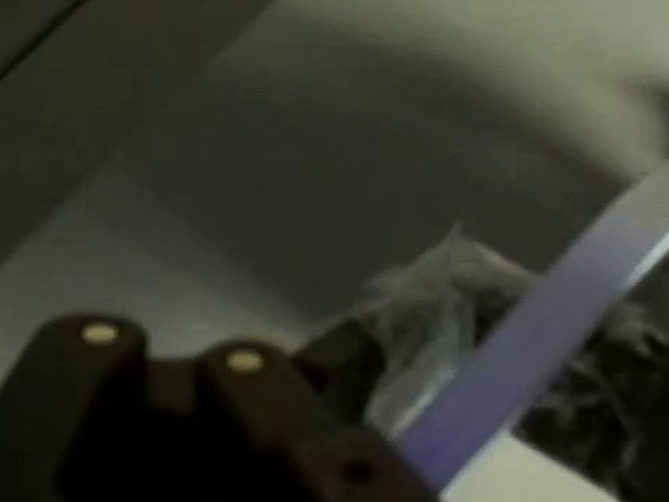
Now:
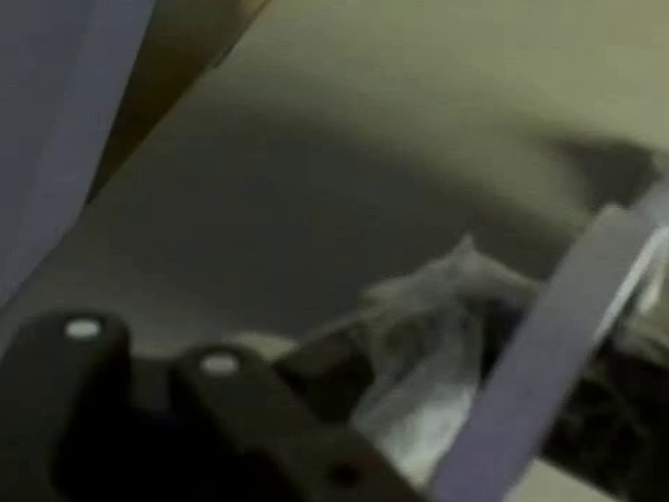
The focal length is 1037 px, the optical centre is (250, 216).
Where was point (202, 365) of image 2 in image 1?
on the gripper
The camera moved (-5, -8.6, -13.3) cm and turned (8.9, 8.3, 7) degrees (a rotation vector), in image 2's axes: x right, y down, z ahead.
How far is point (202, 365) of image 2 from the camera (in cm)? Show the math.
In image 1: it moves with the camera, so can't triangulate
Depth ≈ 12.2 cm
